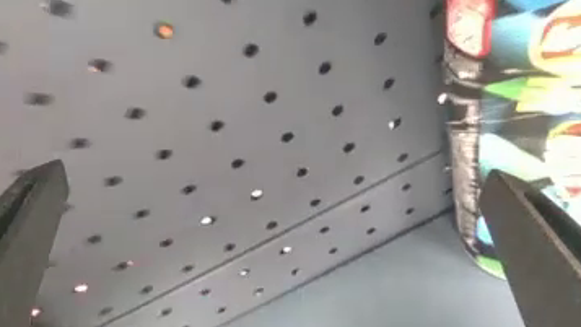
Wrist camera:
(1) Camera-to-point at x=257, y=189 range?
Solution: 25.6 cm
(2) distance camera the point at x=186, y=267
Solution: 27.4 cm
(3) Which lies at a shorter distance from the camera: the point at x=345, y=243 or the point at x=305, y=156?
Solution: the point at x=305, y=156
